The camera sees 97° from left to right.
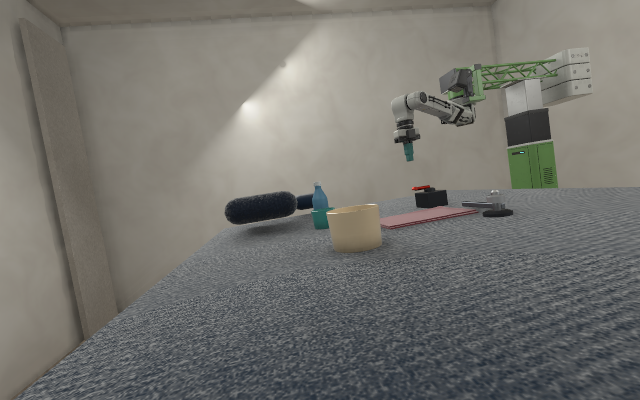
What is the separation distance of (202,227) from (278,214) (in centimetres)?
187.3

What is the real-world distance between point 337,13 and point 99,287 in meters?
3.338

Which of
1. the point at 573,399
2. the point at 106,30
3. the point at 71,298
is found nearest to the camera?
the point at 573,399

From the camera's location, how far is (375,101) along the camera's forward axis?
3.028 metres

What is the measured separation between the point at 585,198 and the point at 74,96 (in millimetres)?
3358

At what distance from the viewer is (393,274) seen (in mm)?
473

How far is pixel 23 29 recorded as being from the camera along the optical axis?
1979mm

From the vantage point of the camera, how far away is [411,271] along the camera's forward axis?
47.4 centimetres

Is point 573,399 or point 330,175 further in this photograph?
point 330,175

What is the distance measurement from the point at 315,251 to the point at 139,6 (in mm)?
2854

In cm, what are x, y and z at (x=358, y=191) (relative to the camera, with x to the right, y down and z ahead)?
(40.8, -9.0, 301.8)

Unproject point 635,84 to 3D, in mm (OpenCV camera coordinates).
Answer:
(2371, -868, 2140)

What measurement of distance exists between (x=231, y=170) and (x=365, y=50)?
1.870 m

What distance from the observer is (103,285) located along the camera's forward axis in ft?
7.728

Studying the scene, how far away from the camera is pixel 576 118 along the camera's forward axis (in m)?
2.571

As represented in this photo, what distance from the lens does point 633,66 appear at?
84.04 inches

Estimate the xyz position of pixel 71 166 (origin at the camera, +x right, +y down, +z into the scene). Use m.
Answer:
(-1.925, -0.260, 2.206)

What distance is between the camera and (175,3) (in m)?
2.426

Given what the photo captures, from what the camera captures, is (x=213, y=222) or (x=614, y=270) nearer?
(x=614, y=270)

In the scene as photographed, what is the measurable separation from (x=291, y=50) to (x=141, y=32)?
1.372m

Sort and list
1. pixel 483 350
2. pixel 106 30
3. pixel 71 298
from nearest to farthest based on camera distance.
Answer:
pixel 483 350
pixel 71 298
pixel 106 30

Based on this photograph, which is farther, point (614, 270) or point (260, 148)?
point (260, 148)

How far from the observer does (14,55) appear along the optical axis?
1952 millimetres
